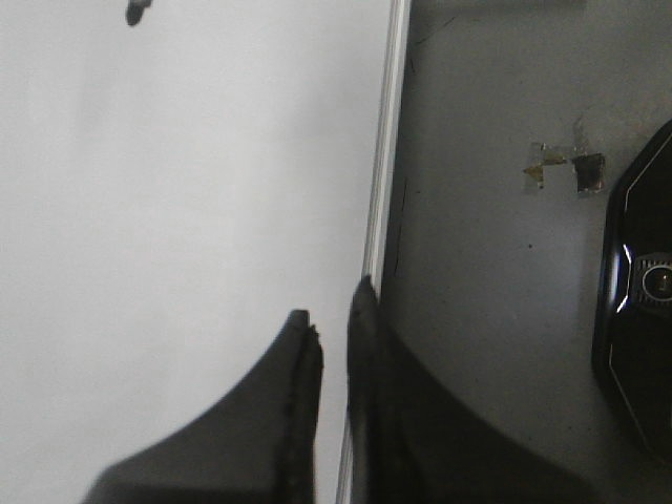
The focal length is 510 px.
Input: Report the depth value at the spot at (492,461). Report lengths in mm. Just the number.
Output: 63
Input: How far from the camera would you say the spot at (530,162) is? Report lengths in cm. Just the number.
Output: 98.4
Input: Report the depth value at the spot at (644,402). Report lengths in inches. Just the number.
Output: 30.4
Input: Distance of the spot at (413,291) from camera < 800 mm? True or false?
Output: False
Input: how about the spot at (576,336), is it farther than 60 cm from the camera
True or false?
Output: True
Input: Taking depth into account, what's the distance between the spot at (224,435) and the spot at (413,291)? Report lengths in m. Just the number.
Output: 0.994
